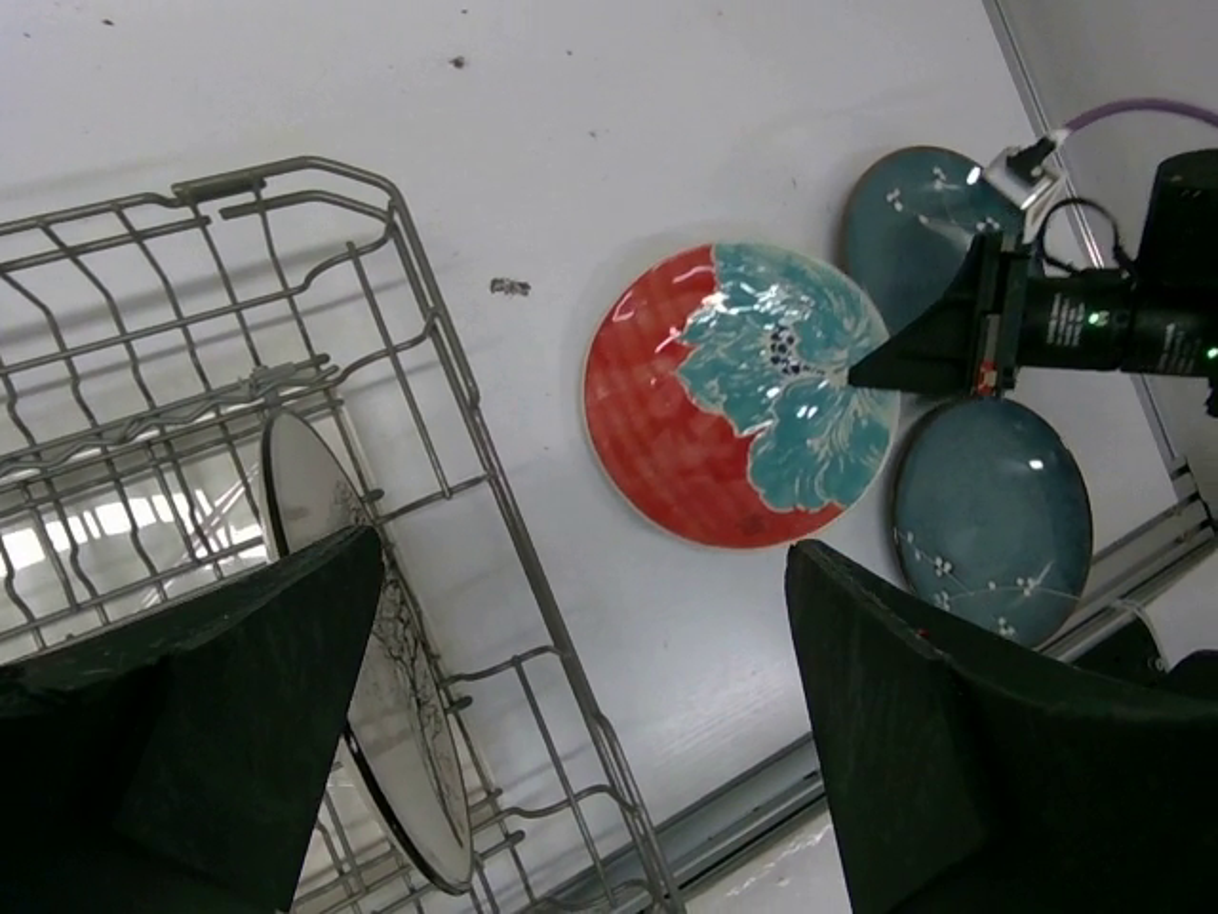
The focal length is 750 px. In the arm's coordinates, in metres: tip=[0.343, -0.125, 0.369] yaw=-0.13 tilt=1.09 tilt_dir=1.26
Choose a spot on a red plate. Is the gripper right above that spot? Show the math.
Red plate: at (746, 421)
Going straight down, the gripper lands at: (420, 578)
Error right in the picture ≈ 0.210 m
Error up in the picture ≈ 0.110 m
Picture right, in the arm's axes = (cos(yaw), sin(yaw)) = (cos(-0.13), sin(-0.13)) = (0.992, -0.130)
Picture up, in the arm's axes = (-sin(yaw), cos(yaw)) = (0.130, 0.992)
Move = error right * picture right + error up * picture up = 0.210 * (0.992, -0.130) + 0.110 * (0.130, 0.992) = (0.223, 0.082) m
Target = tip + move = (0.343, -0.125) + (0.223, 0.082) = (0.566, -0.043) m
Length of the move = sqrt(0.223^2 + 0.082^2) = 0.238 m
Lined up (within 0.02 m)? 0.238 >= 0.02, so no
